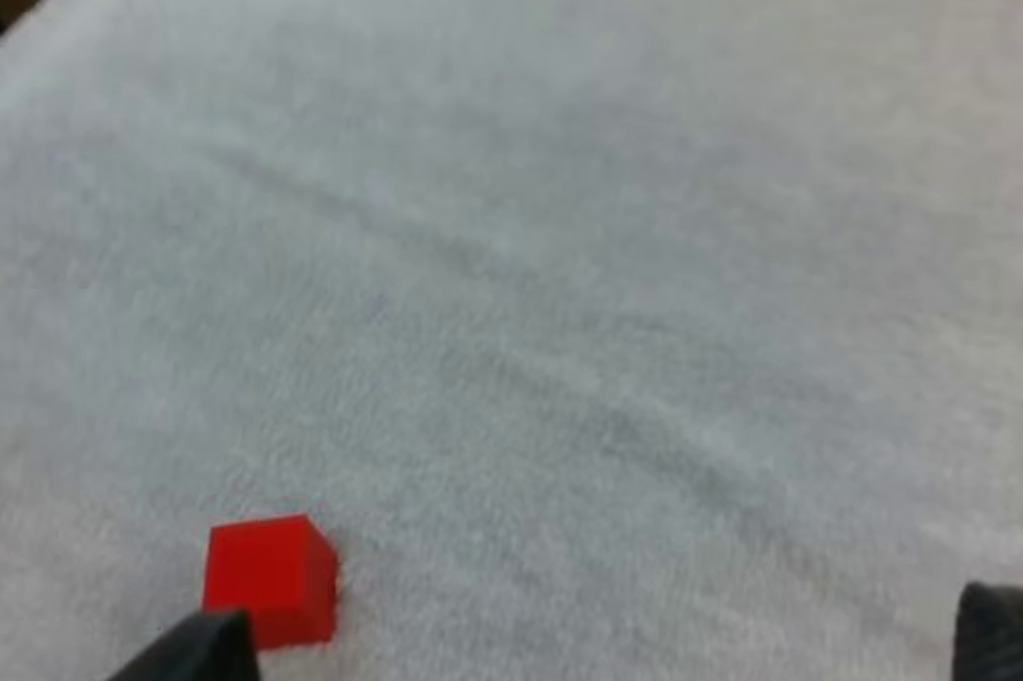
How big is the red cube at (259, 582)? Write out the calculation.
Actual size ~ 5.2 cm
Opposite edges: (206, 582), (336, 582)
Apparent size = 336 - 206 = 130 px
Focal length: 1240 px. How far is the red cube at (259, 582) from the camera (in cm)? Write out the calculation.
Distance from the camera = focal length * actual size / apparent size = 1240 * 5.2 / 130 = 49.6 cm
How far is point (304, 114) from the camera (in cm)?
67.7
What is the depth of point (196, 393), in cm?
58.4
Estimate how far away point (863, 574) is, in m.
0.471
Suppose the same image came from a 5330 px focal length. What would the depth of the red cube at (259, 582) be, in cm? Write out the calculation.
Distance from the camera = focal length * actual size / apparent size = 5330 * 5.2 / 130 = 213.2 cm
